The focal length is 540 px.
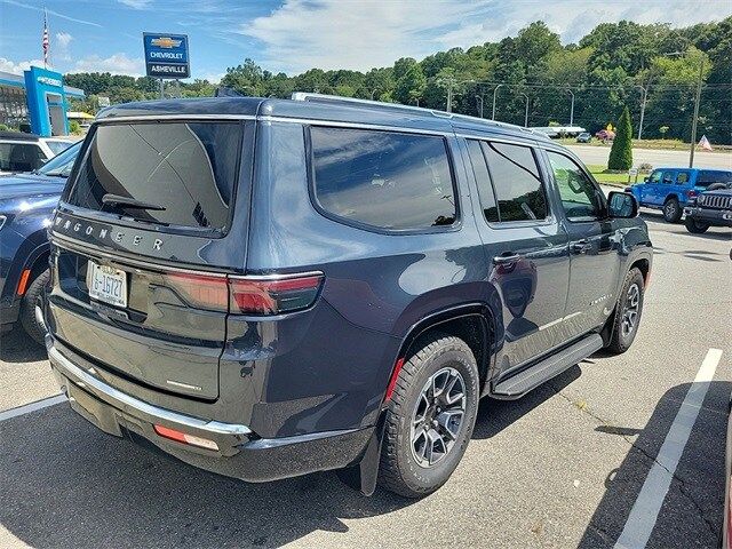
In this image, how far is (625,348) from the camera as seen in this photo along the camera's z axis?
5152 millimetres

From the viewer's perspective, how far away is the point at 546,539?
8.47 feet

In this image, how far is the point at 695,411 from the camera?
3.99 meters

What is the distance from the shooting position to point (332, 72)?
252 ft

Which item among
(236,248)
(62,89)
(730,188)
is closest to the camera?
(236,248)

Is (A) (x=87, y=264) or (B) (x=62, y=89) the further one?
(B) (x=62, y=89)

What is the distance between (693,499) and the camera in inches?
115

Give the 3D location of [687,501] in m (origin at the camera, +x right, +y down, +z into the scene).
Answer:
(1.71, 1.21, 2.89)

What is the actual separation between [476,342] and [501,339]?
16 cm

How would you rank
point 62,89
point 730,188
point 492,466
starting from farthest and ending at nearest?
point 62,89, point 730,188, point 492,466

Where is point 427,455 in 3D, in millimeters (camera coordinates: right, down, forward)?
(322, 954, 2865)

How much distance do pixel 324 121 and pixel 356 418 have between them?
1.29 meters

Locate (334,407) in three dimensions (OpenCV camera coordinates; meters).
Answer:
(-0.13, 0.56, 2.29)

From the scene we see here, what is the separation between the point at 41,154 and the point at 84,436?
6.88 meters

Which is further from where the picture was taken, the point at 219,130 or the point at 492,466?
the point at 492,466

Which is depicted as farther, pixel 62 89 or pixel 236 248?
pixel 62 89

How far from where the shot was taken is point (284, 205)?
2145 mm

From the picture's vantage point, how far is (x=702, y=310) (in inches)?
269

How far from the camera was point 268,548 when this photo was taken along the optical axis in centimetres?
246

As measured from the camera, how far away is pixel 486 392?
3.24 metres

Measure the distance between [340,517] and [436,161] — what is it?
189cm

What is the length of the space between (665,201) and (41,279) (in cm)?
1776

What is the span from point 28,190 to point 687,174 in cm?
1809
